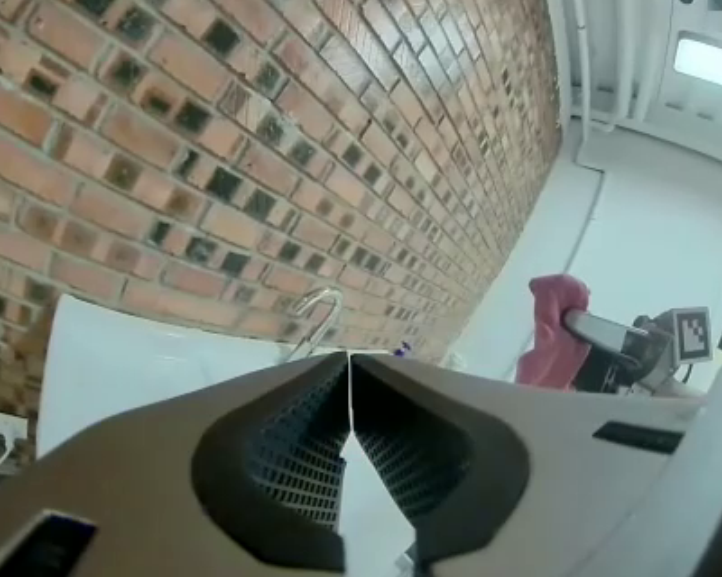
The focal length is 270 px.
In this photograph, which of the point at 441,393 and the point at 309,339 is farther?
the point at 309,339

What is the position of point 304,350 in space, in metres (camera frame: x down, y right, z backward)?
(0.154, -0.136, -0.671)

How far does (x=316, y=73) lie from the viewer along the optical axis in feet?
1.183

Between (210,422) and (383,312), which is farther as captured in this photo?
(383,312)

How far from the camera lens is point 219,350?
0.555 metres

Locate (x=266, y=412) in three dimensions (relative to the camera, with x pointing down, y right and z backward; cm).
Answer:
(3.5, -2.6, -7.4)

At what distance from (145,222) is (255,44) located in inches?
12.79

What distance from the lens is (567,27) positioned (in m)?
0.878

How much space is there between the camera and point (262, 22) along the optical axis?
26.1 centimetres

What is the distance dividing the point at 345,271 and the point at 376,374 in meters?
0.612

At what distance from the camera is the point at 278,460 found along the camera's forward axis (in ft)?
0.250

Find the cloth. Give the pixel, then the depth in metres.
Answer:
[555,325], 0.297 metres

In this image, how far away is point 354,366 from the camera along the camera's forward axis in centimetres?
11.2

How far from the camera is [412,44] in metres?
0.426

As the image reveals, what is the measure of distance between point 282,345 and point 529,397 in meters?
0.693

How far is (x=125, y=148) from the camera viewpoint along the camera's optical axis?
10.59 inches

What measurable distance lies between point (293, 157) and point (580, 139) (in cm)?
221.8

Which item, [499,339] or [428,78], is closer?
[428,78]

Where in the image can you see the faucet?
(323,312)
